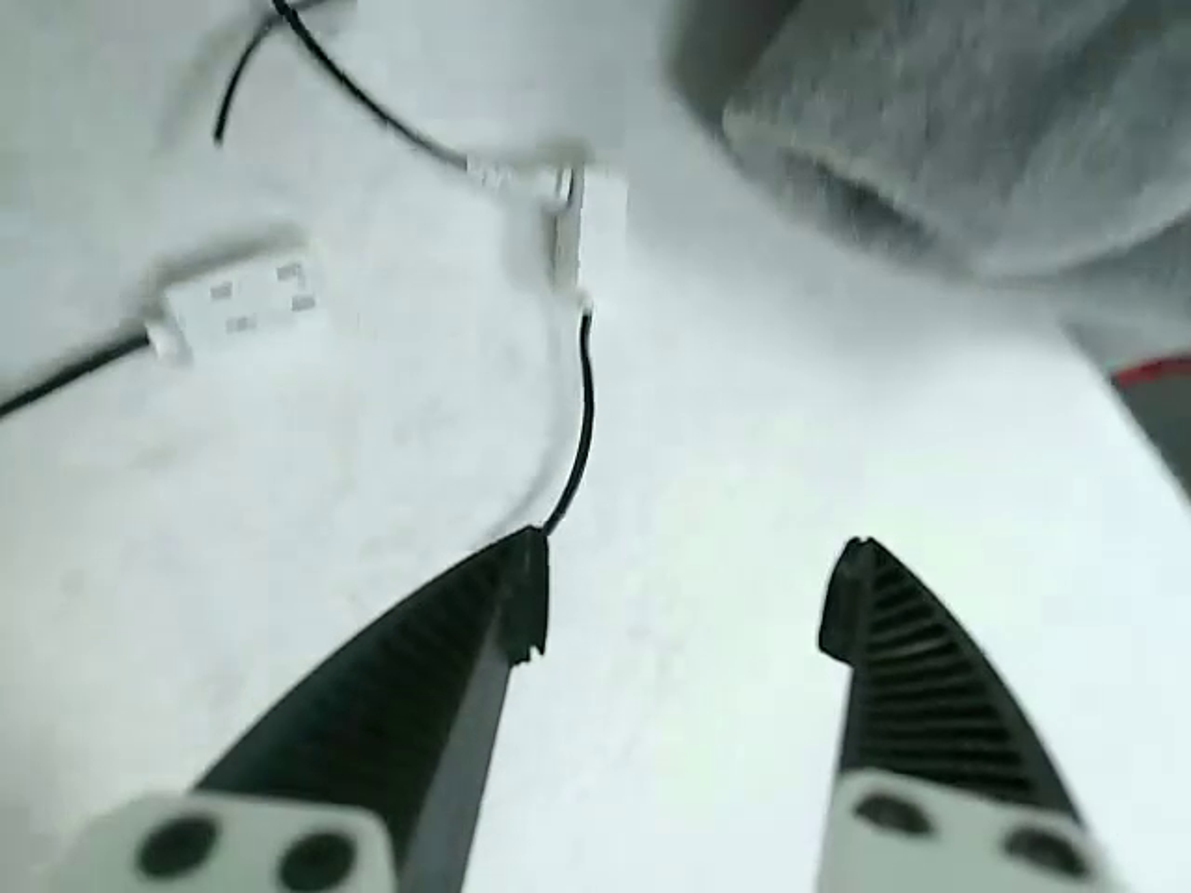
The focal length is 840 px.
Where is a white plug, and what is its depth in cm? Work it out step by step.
Pixel: (267, 293)
Edge pixels: (221, 267), (244, 338)
Size in the image = sqrt((244 - 221)^2 + (338 - 267)^2) = 75 px
True size ≈ 2.5 cm
Depth = focal length * true size / size in the image = 840 * 2.5 / 75 = 28.0 cm
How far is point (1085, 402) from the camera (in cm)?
46.0
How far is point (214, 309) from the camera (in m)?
0.29
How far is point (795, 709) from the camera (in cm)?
39.3
